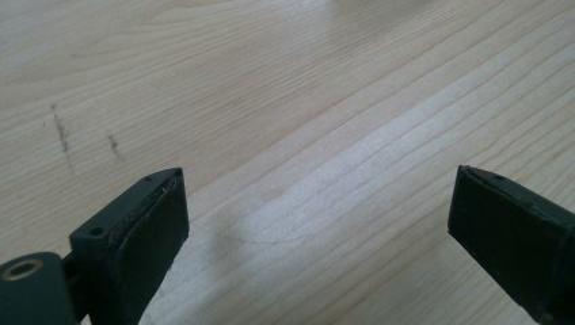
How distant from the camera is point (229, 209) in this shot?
0.126m

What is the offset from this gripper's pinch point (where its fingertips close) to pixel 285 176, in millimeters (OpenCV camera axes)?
(-11, -1, 17)

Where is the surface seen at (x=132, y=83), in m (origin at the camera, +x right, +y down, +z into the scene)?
(-0.080, -0.041, 0.150)

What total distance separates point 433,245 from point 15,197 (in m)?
0.181

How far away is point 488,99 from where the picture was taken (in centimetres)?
14.1

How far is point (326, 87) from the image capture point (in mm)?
146

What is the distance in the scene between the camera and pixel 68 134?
14.1cm

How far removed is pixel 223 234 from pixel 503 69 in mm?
157

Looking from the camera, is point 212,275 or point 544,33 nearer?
point 212,275

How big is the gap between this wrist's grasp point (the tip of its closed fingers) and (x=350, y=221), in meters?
0.025

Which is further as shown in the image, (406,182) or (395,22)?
(395,22)

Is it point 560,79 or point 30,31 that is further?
point 30,31

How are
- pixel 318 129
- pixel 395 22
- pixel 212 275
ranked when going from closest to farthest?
pixel 212 275
pixel 318 129
pixel 395 22

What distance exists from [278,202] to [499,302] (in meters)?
0.092

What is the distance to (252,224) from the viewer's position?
12.3cm

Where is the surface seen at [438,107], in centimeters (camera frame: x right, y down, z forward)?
(7.2, -2.6, 14.0)

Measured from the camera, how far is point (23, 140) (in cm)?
14.0

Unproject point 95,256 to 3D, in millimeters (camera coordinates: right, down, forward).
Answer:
(-38, 19, 58)

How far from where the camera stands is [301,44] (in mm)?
156

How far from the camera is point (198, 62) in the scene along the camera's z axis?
0.504 feet

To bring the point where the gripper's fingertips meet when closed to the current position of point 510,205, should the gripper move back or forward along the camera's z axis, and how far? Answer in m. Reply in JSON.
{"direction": "back", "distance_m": 0.042}

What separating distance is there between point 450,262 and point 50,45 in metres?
0.225

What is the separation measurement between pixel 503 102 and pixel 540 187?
0.043 meters

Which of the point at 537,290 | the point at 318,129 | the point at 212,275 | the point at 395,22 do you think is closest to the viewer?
the point at 537,290

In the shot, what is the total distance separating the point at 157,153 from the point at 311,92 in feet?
0.257

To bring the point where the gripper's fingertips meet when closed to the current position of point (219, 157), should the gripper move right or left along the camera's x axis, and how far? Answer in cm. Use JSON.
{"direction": "left", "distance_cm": 4.1}

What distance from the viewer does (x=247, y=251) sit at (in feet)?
0.393
